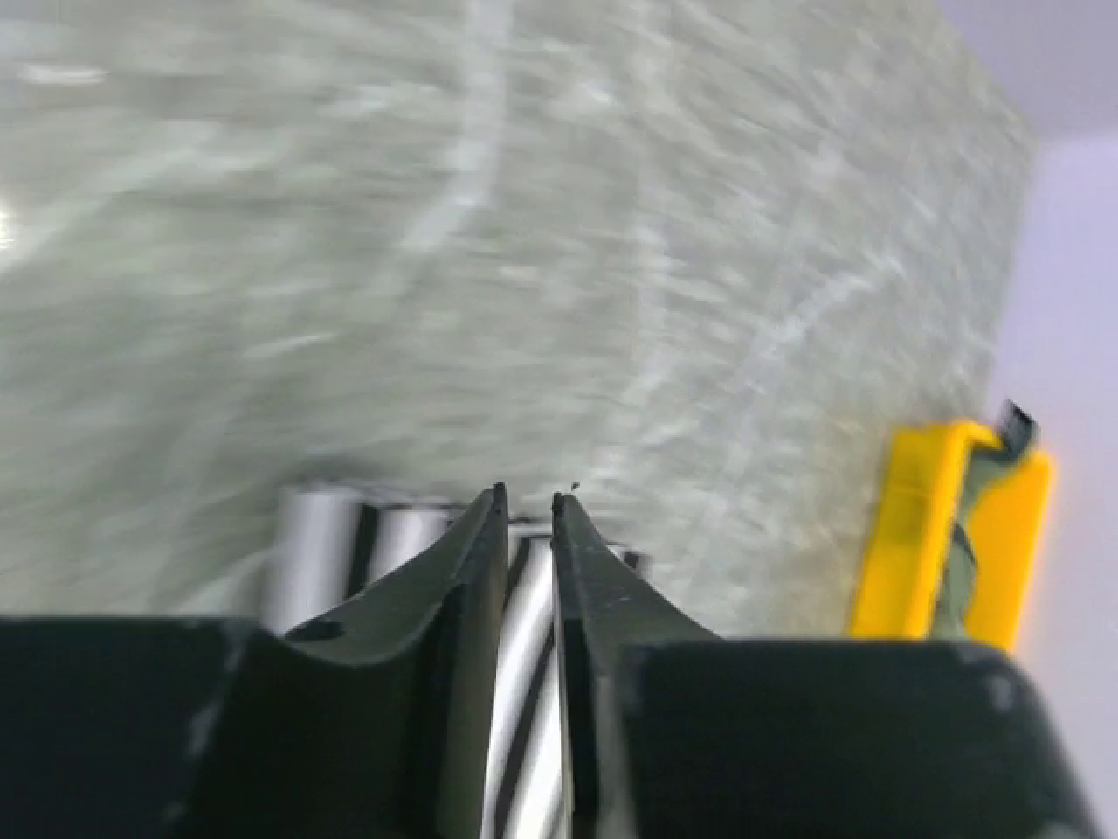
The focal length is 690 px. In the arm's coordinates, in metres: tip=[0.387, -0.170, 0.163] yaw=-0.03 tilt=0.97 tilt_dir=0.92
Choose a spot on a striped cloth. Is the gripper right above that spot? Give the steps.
Striped cloth: pixel (346, 533)
Where the gripper would land: (291, 423)
Gap right in the picture ≈ 0.012 m
Gap up in the picture ≈ -0.041 m
Picture right, in the arm's axes = (cos(yaw), sin(yaw)) = (cos(-0.03), sin(-0.03)) = (1.000, -0.030)
Picture up, in the arm's axes = (-sin(yaw), cos(yaw)) = (0.030, 1.000)
Move = gap right × picture right + gap up × picture up = 0.012 × (1.000, -0.030) + (-0.041) × (0.030, 1.000) = (0.011, -0.041) m
Goal = tip + move = (0.387, -0.170) + (0.011, -0.041) = (0.398, -0.211) m
Distance to move = √(0.011² + (-0.041)²) = 0.042 m
Lined up (within 0.02 m)? 0.042 ≥ 0.02, so no
